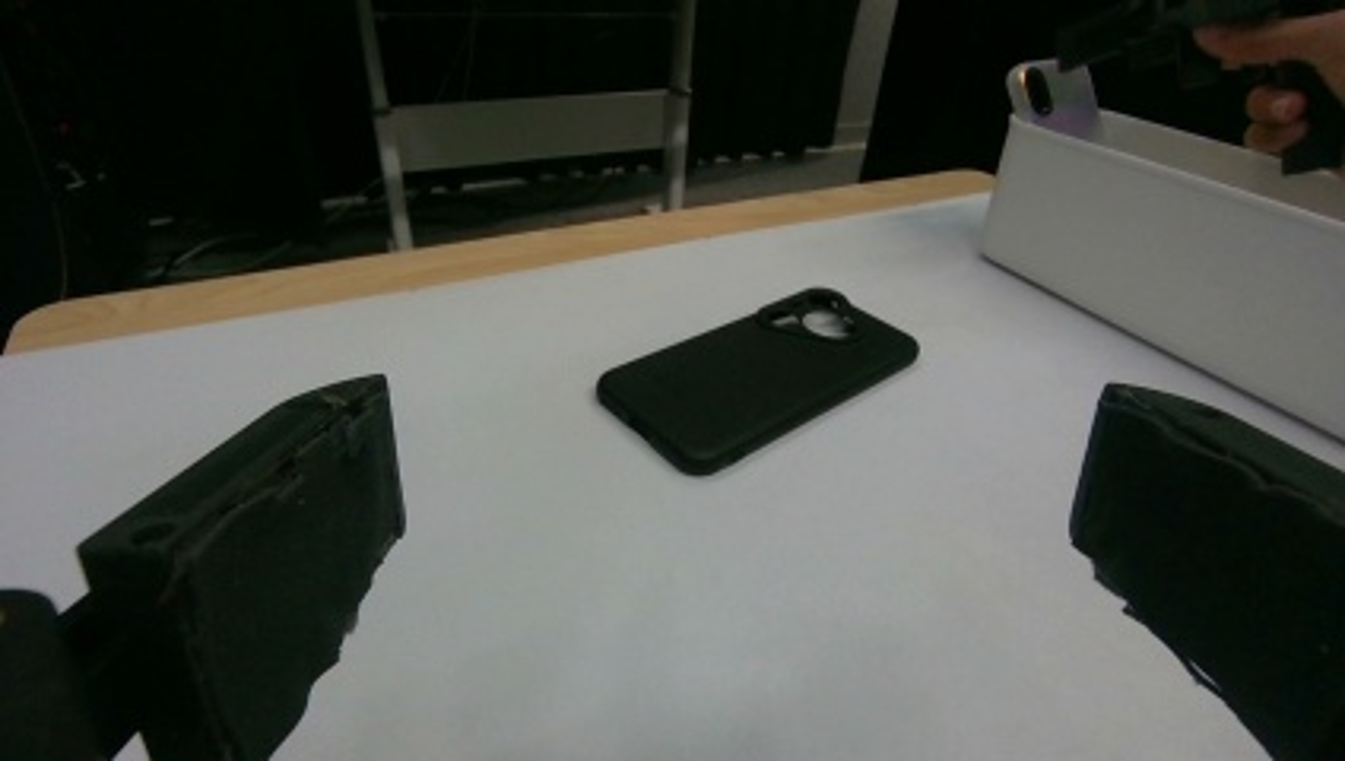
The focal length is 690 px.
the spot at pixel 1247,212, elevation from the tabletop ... 3 in
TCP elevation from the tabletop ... 5 in
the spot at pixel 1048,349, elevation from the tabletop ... 0 in
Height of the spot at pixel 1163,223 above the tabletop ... 3 in
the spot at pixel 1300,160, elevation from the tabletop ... 4 in
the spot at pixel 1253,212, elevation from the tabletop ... 4 in
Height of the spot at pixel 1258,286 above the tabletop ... 2 in
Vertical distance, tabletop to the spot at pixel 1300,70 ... 6 in
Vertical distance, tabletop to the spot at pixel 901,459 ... 0 in
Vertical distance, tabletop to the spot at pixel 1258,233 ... 3 in
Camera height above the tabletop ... 8 in
